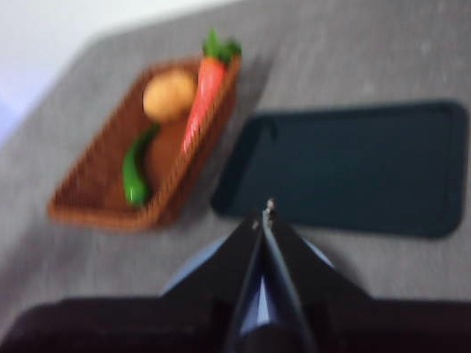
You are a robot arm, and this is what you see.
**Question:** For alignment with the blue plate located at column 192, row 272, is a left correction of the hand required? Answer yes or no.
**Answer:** Yes.

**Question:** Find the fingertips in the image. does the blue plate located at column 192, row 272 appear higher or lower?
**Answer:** Lower.

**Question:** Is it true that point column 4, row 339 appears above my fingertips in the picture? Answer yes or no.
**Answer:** No.

